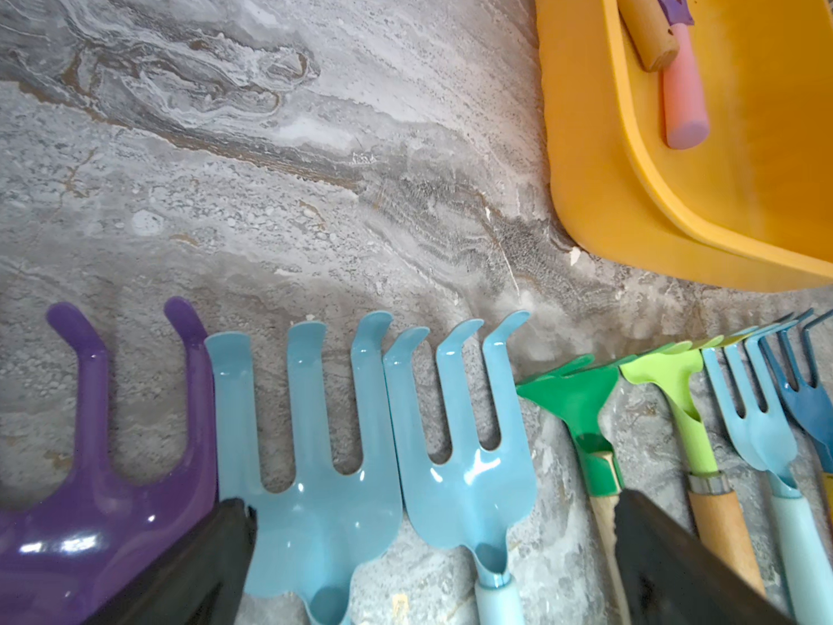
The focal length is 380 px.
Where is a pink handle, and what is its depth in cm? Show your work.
Location: (683, 87)
Edges: (679, 23), (689, 147)
Apparent size = √((689 - 679)² + (147 - 23)²) = 124 px
True size ≈ 9.5 cm
Distance from the camera = focal length · true size / apparent size = 380 · 9.5 / 124 = 29.1 cm
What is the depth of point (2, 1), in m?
0.146
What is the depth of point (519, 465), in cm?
17.2
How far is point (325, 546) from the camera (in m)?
0.137
